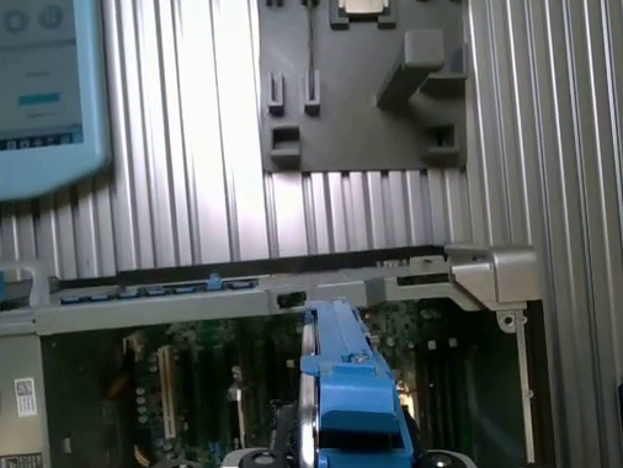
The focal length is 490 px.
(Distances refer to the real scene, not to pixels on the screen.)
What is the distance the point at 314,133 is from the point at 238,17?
143 mm

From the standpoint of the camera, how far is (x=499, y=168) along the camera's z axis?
50.1 centimetres

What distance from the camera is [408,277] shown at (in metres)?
0.341

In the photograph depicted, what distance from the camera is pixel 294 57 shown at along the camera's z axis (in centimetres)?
48.4

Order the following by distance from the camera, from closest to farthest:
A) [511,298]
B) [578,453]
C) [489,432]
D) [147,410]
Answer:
[511,298], [489,432], [147,410], [578,453]

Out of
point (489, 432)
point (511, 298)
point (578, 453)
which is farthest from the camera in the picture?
point (578, 453)

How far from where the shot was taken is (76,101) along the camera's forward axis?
453 millimetres

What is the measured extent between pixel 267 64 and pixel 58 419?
0.361 metres

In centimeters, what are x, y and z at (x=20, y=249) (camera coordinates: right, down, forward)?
(-29.5, 1.6, 48.1)

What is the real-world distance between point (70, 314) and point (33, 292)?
4.5 centimetres

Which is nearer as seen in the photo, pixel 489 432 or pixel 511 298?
pixel 511 298

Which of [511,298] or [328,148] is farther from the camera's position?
[328,148]

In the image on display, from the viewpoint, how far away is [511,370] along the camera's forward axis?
353mm

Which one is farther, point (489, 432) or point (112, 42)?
point (112, 42)

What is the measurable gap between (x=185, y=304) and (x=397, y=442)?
9.04 inches

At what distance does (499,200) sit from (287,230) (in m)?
0.219

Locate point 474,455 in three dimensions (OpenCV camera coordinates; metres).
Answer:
(0.158, 0.215, 0.469)

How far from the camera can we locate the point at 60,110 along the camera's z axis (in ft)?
1.484

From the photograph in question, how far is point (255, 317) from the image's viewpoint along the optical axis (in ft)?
1.553

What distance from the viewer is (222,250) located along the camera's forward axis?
487mm

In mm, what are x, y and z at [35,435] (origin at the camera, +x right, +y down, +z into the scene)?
(-188, 137, 321)

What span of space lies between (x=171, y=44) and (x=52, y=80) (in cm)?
12.0

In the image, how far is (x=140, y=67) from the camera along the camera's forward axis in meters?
0.494
